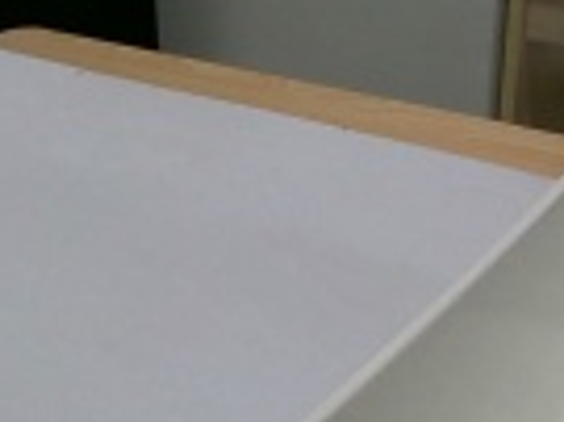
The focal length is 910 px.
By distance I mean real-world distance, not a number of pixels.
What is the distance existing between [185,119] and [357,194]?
0.460 feet

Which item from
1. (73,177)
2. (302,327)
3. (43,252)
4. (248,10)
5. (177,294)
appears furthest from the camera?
(248,10)

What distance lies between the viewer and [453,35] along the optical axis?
1.59 metres

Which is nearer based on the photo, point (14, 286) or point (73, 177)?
point (14, 286)

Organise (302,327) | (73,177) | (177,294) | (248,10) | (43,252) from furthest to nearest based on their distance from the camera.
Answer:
(248,10) → (73,177) → (43,252) → (177,294) → (302,327)

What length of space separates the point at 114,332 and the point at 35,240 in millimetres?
90

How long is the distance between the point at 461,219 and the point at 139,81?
0.30 meters

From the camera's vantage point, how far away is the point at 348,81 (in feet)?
5.67

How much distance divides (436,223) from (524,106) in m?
1.30

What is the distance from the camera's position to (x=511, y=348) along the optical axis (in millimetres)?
228

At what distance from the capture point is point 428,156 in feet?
1.55

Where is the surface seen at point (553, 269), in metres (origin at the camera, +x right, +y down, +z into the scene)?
(0.069, 0.015, 0.238)

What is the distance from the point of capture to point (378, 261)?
0.39m

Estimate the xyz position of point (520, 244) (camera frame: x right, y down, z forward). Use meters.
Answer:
(0.054, 0.008, 0.213)

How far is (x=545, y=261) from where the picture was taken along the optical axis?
231mm

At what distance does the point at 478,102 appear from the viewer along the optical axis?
1.62 meters

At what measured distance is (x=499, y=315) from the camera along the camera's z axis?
0.703 feet

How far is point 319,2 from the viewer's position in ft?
5.52

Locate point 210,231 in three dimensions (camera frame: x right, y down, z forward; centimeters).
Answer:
(-3.3, 1.0, 41.5)

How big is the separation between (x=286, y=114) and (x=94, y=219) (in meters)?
0.15

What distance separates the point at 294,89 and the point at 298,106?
3.4cm

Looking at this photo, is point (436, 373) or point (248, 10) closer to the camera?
point (436, 373)

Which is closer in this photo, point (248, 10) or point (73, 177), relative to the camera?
point (73, 177)
